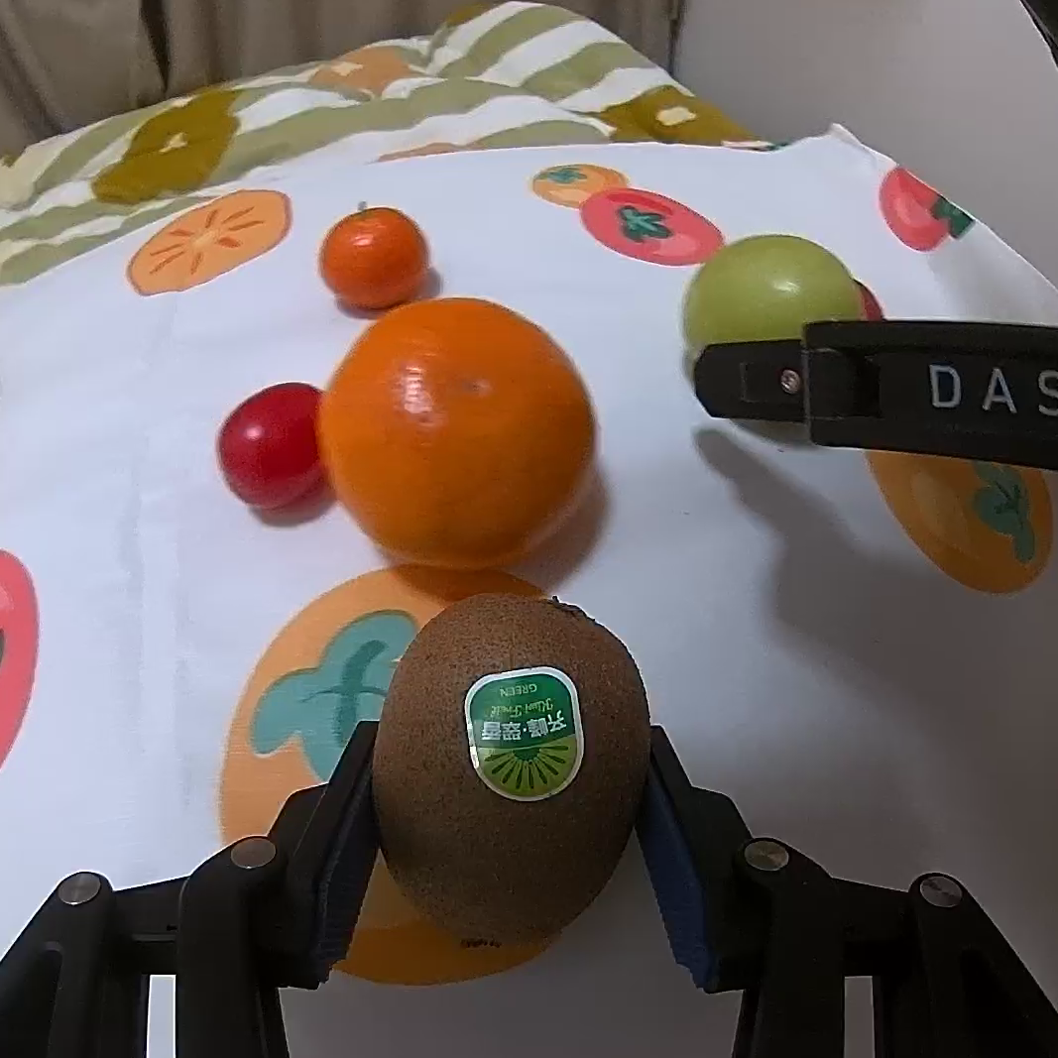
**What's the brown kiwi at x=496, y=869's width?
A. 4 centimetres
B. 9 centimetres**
A

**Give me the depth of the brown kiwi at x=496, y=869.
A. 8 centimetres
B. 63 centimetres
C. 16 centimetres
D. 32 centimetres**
A

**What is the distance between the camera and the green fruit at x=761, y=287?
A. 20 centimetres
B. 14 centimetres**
B

